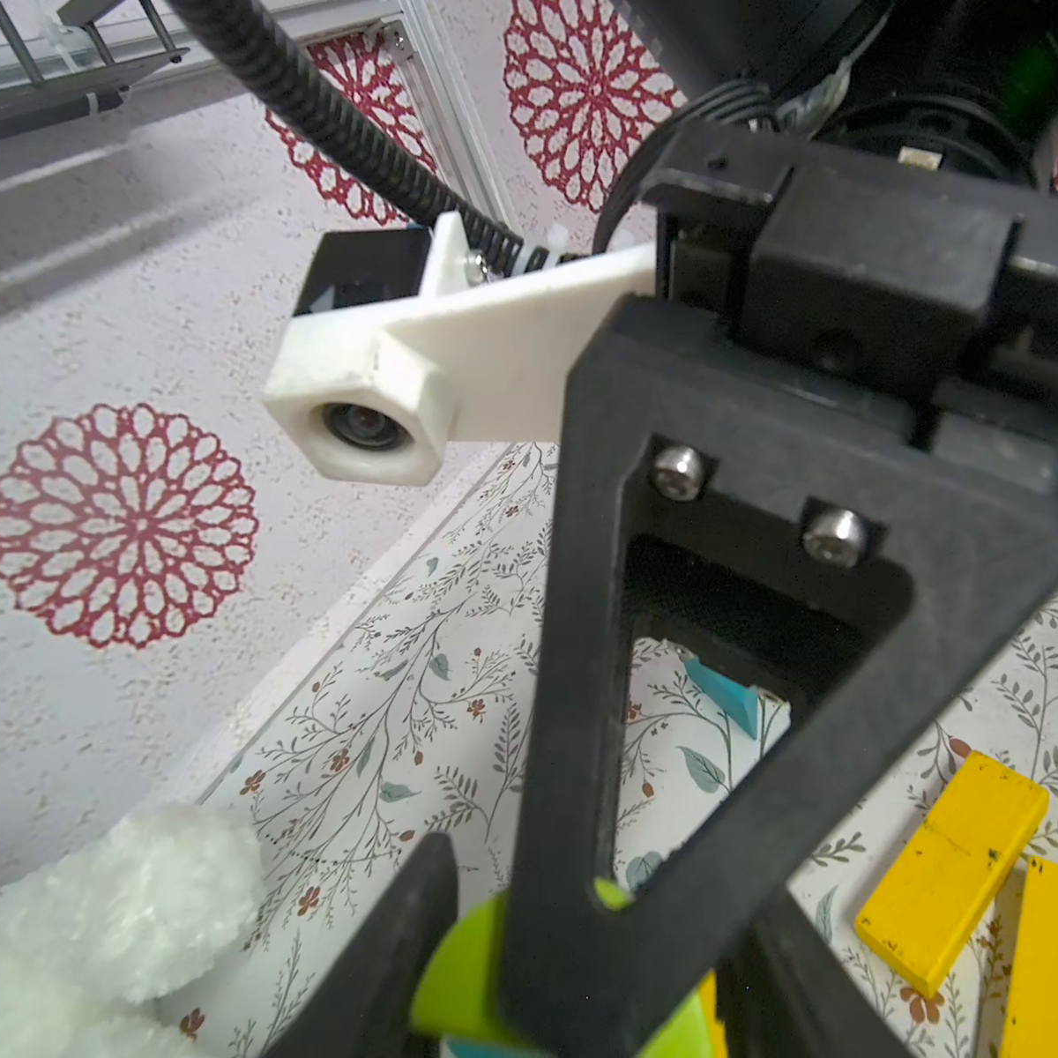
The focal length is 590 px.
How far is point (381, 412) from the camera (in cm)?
11.3
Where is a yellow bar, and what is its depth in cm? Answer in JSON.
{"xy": [914, 923], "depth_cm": 22.5}
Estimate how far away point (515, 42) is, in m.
0.550
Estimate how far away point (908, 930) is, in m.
0.224
